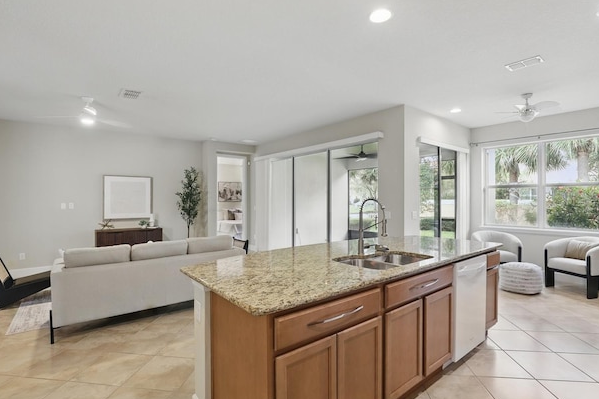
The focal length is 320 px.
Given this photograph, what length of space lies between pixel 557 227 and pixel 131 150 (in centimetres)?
775

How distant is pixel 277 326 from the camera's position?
132 centimetres

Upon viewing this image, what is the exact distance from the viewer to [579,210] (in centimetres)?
503

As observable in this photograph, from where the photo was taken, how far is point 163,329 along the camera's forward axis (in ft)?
10.3

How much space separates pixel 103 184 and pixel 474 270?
246 inches

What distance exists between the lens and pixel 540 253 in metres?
5.32

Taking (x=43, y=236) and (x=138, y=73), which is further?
(x=43, y=236)

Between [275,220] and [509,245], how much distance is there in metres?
4.41

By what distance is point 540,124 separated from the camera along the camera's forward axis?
5.23 meters

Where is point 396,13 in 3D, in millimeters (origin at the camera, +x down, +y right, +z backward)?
(-1346, 699, -2321)

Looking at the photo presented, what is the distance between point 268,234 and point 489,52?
5393 mm

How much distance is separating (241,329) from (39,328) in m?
2.96

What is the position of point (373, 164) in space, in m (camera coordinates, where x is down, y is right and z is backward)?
(-0.57, 1.19, -5.17)

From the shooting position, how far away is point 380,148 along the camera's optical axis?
484cm

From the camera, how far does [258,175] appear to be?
756 cm

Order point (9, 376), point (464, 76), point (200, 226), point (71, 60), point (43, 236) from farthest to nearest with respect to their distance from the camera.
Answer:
point (200, 226)
point (43, 236)
point (464, 76)
point (71, 60)
point (9, 376)

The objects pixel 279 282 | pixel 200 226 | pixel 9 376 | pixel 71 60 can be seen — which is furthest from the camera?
pixel 200 226

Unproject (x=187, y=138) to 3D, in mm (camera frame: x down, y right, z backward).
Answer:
(-1309, -2413, -6780)

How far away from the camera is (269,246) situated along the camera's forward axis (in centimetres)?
722

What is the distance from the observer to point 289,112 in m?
4.87

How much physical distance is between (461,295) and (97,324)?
11.5 feet

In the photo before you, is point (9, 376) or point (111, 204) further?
point (111, 204)

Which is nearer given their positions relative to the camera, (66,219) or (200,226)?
(66,219)
